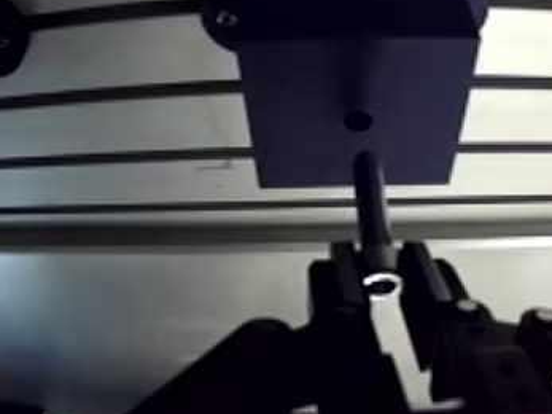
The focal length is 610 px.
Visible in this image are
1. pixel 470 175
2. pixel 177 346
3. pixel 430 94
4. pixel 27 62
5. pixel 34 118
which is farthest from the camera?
pixel 177 346

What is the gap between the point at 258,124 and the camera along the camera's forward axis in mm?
205

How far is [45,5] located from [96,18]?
24 millimetres

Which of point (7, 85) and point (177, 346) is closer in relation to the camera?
point (7, 85)

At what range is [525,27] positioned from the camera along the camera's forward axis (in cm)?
24.9

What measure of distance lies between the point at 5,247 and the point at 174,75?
207 mm

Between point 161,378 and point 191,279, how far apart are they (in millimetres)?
234

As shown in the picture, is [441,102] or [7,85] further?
[7,85]

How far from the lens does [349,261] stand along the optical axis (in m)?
0.162

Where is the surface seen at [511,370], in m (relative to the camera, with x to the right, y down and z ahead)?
(0.044, 0.030, 0.105)

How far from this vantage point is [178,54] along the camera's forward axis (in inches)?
10.70

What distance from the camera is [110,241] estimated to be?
0.397 m

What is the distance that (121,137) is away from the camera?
0.321m

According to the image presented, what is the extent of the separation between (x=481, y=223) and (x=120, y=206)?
0.232m

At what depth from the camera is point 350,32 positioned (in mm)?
175

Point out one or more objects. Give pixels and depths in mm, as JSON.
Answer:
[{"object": "dark blue block", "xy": [355, 74], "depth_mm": 186}]

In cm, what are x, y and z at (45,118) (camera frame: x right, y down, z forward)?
(-12.3, -4.7, 30.7)

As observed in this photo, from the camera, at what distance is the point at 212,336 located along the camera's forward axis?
0.517 metres
